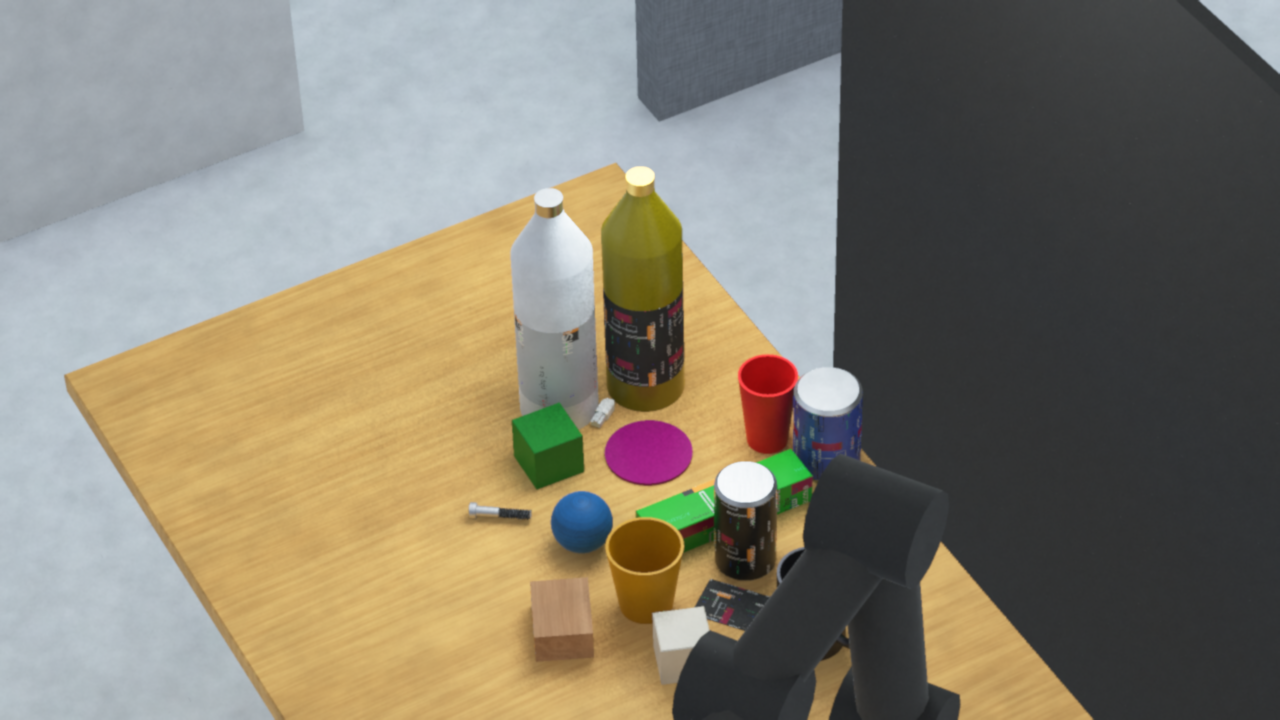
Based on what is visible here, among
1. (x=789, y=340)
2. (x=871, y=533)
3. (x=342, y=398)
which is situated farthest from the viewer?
(x=789, y=340)

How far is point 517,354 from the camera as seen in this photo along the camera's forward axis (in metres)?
3.784

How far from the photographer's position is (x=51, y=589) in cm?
490.9

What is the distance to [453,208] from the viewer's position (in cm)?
547.1

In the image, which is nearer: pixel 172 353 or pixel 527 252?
pixel 527 252

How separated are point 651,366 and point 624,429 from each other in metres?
0.080

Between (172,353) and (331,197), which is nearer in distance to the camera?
(172,353)

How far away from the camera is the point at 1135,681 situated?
163.59 inches

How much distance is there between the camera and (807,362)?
520.7cm

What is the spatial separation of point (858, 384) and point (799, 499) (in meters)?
0.140

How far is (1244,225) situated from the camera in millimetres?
3541

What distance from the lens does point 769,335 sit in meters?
5.250

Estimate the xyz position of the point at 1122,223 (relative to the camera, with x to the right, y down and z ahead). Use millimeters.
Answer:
(527, -149, 3770)

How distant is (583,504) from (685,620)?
0.616 feet

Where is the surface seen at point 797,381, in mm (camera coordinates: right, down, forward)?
(170, 23, 3725)

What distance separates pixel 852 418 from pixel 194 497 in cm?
72.2

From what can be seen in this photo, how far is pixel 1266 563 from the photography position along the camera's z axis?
3.759 metres
